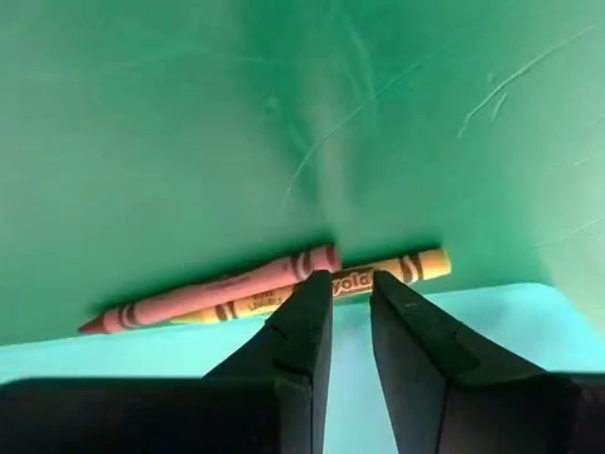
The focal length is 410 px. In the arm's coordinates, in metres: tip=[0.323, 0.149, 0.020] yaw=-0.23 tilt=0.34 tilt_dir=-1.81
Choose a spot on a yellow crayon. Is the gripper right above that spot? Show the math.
Yellow crayon: at (425, 265)
Where the gripper would land: (354, 239)
Offset right in the image: about 0.021 m
Offset up in the image: about -0.008 m
Image right, in the arm's axes = (cos(yaw), sin(yaw)) = (cos(-0.23), sin(-0.23)) = (0.974, -0.228)
Image up, in the arm's axes = (-sin(yaw), cos(yaw)) = (0.228, 0.974)
Move = offset right * image right + offset up * image up = 0.021 * (0.974, -0.228) + (-0.008) * (0.228, 0.974) = (0.019, -0.013) m
New position = tip + move = (0.323, 0.149) + (0.019, -0.013) = (0.342, 0.136) m
Distance to move = sqrt(0.019^2 + (-0.013)^2) = 0.023 m
Lined up (within 0.02 m)? 0.023 >= 0.02, so no
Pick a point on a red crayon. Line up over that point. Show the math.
Red crayon: at (288, 270)
Where the gripper would land: (354, 239)
Offset right in the image: about -0.021 m
Offset up in the image: about -0.007 m
Image right, in the arm's axes = (cos(yaw), sin(yaw)) = (cos(-0.23), sin(-0.23)) = (0.974, -0.228)
Image up, in the arm's axes = (-sin(yaw), cos(yaw)) = (0.228, 0.974)
Move = offset right * image right + offset up * image up = -0.021 * (0.974, -0.228) + (-0.007) * (0.228, 0.974) = (-0.022, -0.002) m
New position = tip + move = (0.323, 0.149) + (-0.022, -0.002) = (0.301, 0.147) m
Distance to move = sqrt((-0.022)^2 + (-0.002)^2) = 0.022 m
Lined up before moving (within 0.02 m)? 0.022 >= 0.02, so no
